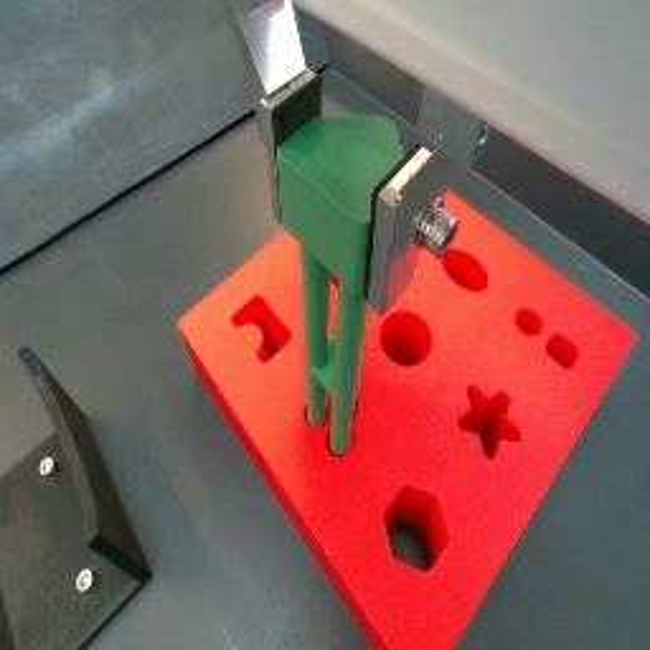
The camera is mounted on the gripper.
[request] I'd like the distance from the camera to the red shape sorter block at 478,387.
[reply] About 0.253 m.
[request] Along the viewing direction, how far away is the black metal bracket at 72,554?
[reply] About 0.256 m.
